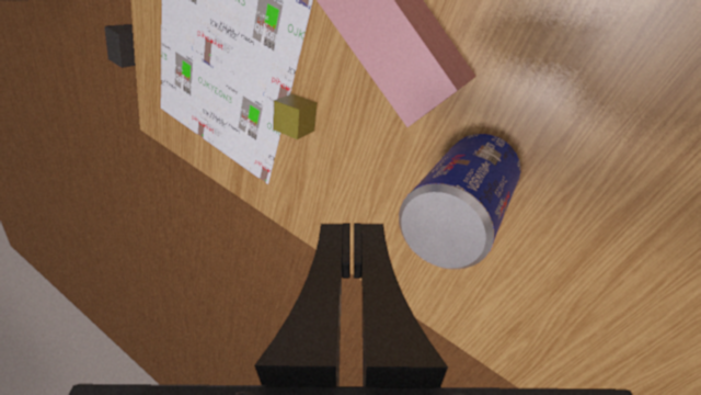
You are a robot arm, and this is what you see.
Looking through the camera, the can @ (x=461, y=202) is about 23.4 cm away.
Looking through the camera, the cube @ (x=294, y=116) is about 38.7 cm away.
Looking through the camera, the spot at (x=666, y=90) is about 25.6 cm away.
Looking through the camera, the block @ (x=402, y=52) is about 27.7 cm away.
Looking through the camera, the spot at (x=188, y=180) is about 218.1 cm away.
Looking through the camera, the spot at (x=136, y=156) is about 236.5 cm away.
